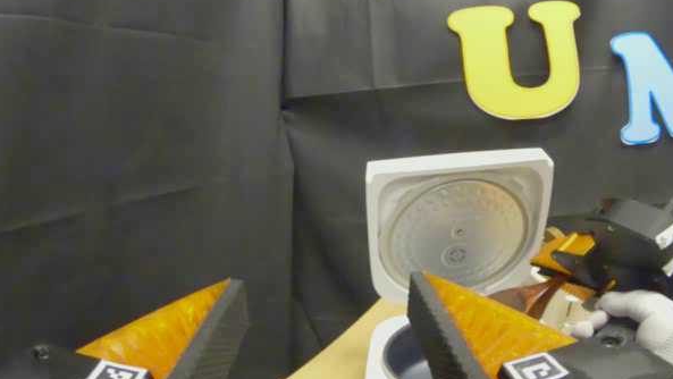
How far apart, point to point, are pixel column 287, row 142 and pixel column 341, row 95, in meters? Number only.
0.245
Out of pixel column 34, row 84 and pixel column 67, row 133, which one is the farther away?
pixel column 67, row 133
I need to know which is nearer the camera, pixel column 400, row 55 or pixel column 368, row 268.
pixel column 400, row 55
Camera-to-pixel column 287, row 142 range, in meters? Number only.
1.143
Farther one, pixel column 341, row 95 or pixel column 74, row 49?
pixel column 341, row 95
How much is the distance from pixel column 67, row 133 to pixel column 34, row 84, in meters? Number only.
0.130
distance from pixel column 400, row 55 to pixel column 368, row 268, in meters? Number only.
0.733
